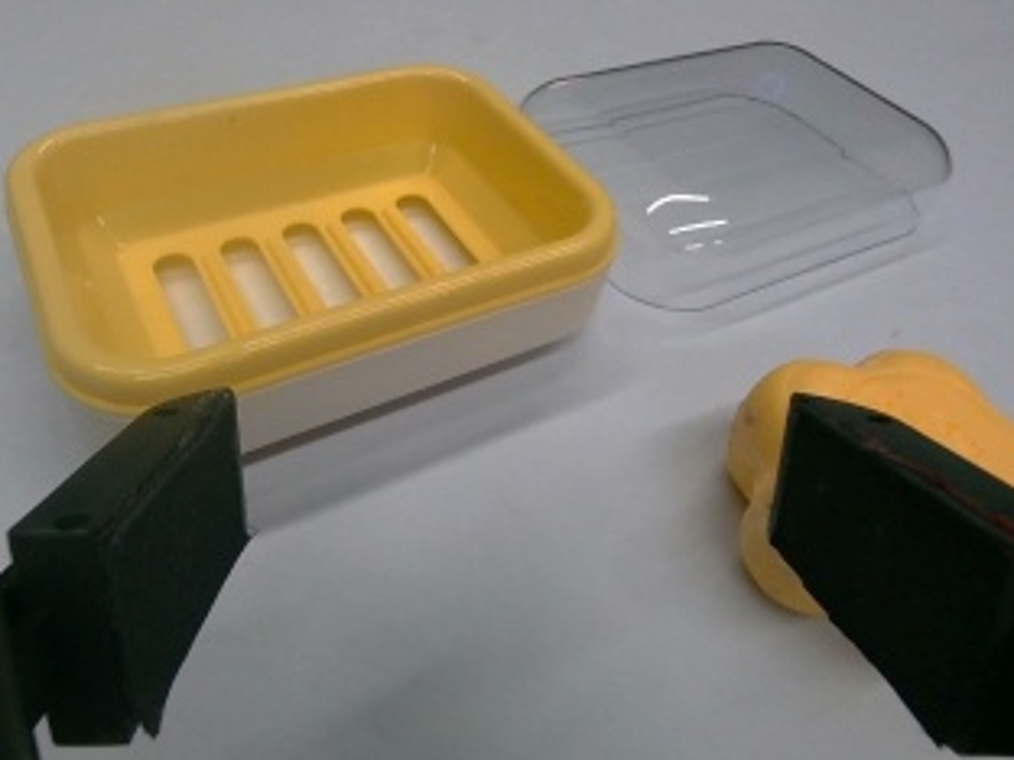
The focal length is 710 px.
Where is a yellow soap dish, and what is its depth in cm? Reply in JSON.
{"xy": [310, 245], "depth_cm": 19.7}
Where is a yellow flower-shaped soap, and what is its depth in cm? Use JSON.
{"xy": [911, 384], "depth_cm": 14.2}
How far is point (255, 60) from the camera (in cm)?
27.2
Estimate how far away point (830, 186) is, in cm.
25.0
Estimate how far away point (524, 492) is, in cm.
15.8
